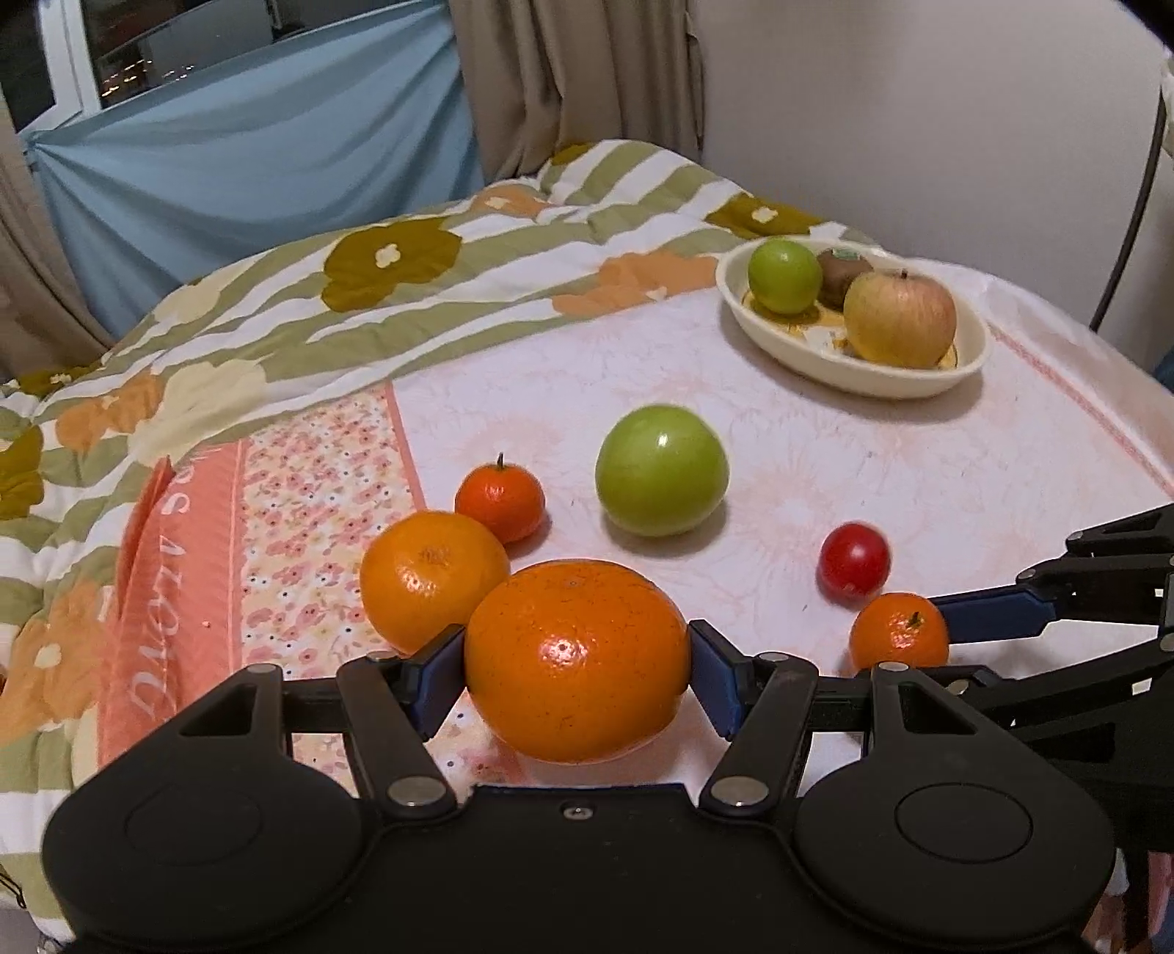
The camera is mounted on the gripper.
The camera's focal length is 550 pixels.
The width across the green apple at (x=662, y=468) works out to 5 centimetres.
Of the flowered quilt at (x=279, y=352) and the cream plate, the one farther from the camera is the flowered quilt.
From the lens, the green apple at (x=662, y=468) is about 21 centimetres away.
